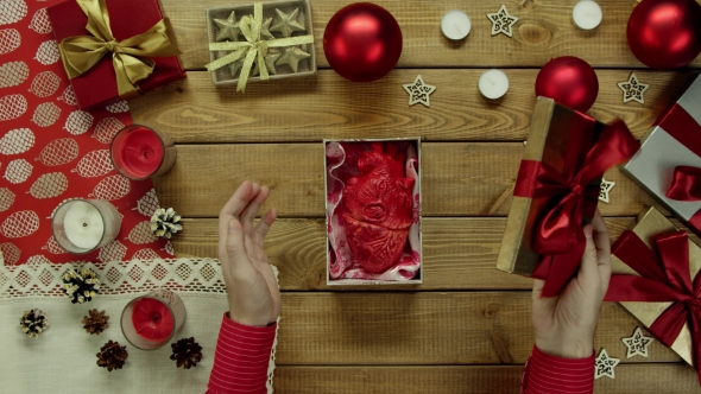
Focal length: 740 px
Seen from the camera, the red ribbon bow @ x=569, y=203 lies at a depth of 0.754 meters.
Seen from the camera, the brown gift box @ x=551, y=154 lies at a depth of 0.731 meters.
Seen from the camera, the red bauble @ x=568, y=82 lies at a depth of 0.909 meters.
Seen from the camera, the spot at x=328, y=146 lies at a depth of 0.966 meters.
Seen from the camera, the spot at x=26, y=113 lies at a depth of 1.008 meters.
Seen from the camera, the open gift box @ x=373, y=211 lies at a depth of 0.917 meters.
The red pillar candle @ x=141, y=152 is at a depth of 0.983 meters.
